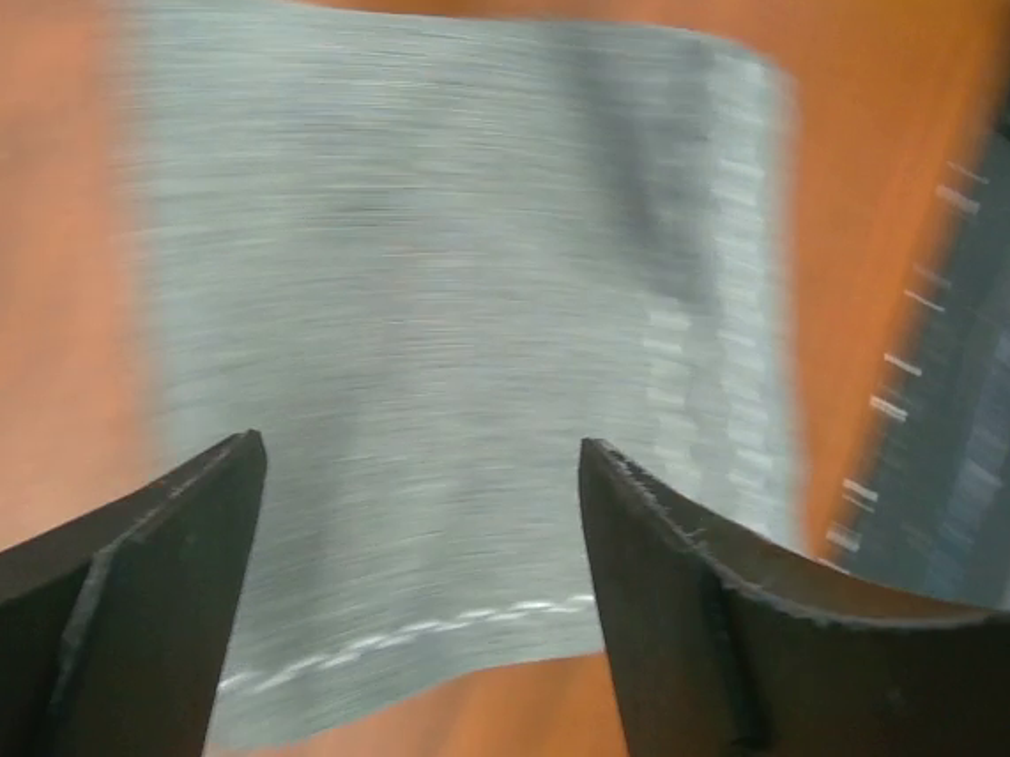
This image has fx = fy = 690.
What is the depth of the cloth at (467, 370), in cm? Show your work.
Actual span: about 25.5 cm
Opposite edges: (451, 21), (482, 667)
Span in the image = sqrt((482 - 451)^2 + (667 - 21)^2) = 647 px
Distance from the camera = focal length * actual span / span in the image = 690 * 25.5 / 647 = 27.2 cm
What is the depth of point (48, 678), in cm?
6.8
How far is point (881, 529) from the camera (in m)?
0.324
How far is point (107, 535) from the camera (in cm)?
8.9
